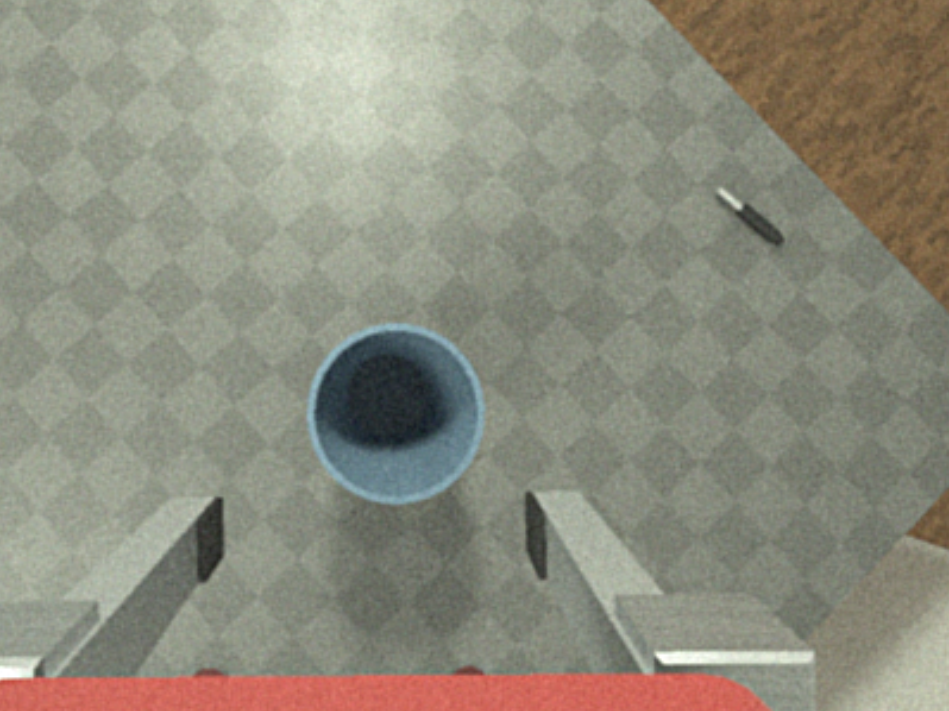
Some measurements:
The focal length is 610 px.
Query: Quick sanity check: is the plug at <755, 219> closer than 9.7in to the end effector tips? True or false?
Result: False.
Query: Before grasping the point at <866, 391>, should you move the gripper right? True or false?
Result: True.
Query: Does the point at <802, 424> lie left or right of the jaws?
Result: The lateral correction needed for the point at <802, 424> is to the right.
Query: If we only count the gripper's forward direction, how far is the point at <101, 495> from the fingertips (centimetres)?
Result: The approach-axis offset between the TCP and the point at <101, 495> is 18.3cm.
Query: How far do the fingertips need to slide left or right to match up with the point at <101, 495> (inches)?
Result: I need to move sideways to line up with the point at <101, 495>, and the move is 6.6in to the left.
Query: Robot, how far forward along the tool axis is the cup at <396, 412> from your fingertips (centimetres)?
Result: The gripper's remaining advance to be level with the cup at <396, 412> is 19.6cm.
